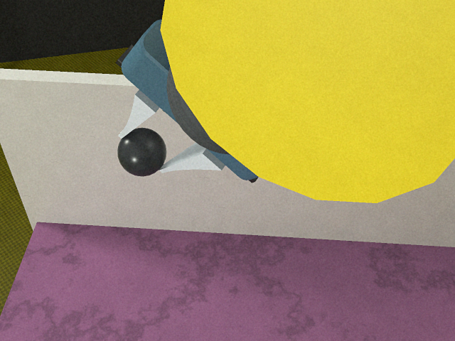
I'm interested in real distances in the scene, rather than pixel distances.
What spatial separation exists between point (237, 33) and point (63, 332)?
24.28 inches

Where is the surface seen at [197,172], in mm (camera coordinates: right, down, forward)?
(-38, 2, 730)

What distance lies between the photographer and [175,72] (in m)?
0.202

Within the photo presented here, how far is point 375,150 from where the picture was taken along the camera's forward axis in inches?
7.11

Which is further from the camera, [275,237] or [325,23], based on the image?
[275,237]

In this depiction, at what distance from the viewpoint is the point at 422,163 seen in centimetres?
17.5

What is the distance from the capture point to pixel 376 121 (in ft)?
0.568

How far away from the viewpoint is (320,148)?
19.2cm

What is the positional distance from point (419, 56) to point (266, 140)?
65 mm

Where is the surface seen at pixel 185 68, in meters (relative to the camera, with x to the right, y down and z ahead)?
(-0.015, -0.036, 0.199)

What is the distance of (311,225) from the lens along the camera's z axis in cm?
79.2

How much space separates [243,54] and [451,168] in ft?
1.906

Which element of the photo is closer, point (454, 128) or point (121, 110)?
point (454, 128)

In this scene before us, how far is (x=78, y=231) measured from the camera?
81.5cm

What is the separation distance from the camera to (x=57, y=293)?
74.3 centimetres

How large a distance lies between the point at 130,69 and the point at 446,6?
22.0 cm

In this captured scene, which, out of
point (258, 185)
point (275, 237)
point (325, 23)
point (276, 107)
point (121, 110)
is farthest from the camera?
point (275, 237)
